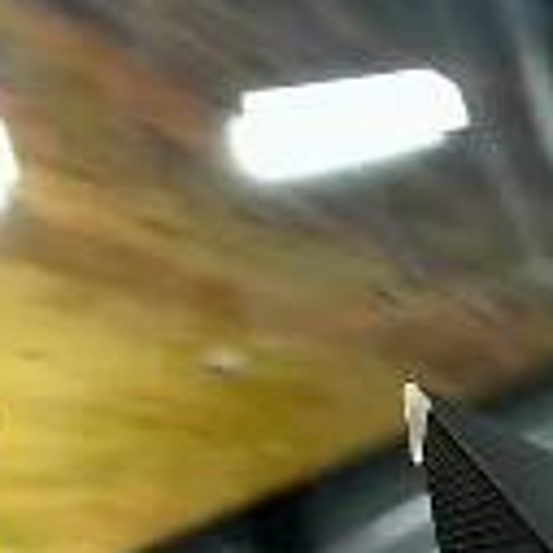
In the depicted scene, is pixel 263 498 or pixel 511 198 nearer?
pixel 263 498

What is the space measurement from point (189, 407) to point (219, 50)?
20.3 centimetres

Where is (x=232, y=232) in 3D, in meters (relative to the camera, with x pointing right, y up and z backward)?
(-0.024, 0.024, -0.571)

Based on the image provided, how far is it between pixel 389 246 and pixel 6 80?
0.897ft

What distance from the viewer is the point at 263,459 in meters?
0.56

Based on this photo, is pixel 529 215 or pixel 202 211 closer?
pixel 202 211

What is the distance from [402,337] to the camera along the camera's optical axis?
0.65 meters

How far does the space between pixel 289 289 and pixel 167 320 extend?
9.1 cm

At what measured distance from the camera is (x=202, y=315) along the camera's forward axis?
1.790 feet

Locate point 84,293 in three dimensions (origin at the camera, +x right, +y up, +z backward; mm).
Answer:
(-92, -8, -497)

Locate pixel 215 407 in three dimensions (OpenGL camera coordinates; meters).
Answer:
(-0.031, -0.068, -0.541)

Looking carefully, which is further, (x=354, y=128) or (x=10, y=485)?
(x=354, y=128)

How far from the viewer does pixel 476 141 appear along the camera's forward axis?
29.31 inches

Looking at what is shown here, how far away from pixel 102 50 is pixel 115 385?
17.2 centimetres

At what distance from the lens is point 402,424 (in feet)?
2.09

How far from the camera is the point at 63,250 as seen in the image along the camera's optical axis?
49.3 cm

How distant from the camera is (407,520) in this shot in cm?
62.3

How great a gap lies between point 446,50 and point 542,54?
0.395 ft

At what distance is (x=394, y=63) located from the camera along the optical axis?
69.5 centimetres

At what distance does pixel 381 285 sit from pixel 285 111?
122 millimetres

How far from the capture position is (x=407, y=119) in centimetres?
69.4
